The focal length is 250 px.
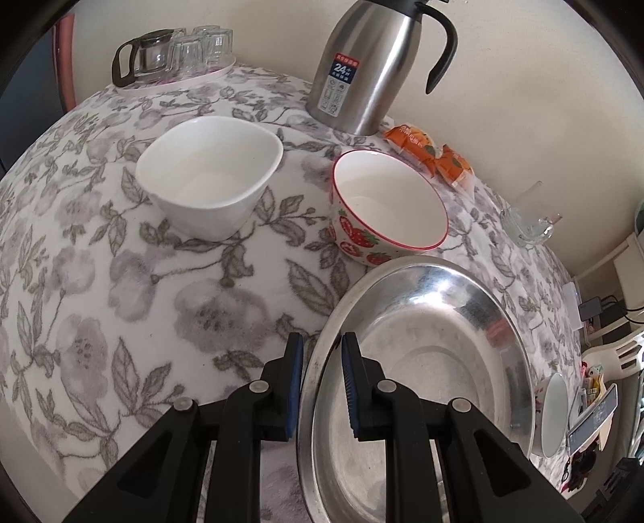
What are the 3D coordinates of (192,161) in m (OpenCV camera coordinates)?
(-0.125, -0.113, 0.199)

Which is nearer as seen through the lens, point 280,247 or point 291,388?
point 291,388

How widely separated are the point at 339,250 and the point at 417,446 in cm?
18.8

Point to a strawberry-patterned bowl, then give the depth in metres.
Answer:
[386,200], 0.251 metres

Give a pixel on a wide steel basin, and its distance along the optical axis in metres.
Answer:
[423, 362], 0.175 metres

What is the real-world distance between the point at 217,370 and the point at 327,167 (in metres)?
0.240

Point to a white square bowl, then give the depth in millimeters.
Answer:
[209, 172], 221 millimeters

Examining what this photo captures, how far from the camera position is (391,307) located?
175mm

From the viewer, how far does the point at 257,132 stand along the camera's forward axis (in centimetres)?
18.4

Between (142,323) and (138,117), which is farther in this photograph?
(138,117)

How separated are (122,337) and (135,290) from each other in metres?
0.039

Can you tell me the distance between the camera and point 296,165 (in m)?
0.258

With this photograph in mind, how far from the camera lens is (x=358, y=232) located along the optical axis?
0.578 ft

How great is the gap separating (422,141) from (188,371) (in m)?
0.404

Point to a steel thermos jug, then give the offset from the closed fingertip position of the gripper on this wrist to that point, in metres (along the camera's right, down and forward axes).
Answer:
[362, 68], offset (0.053, -0.302, 0.099)

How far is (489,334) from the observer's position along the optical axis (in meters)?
0.193

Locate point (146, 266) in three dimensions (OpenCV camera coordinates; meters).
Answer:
(-0.144, -0.009, 0.166)

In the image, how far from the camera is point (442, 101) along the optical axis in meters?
0.348

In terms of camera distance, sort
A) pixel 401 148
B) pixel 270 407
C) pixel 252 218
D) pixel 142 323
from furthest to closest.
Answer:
pixel 401 148
pixel 252 218
pixel 142 323
pixel 270 407

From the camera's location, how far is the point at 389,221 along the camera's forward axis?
255 millimetres

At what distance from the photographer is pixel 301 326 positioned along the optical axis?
186mm
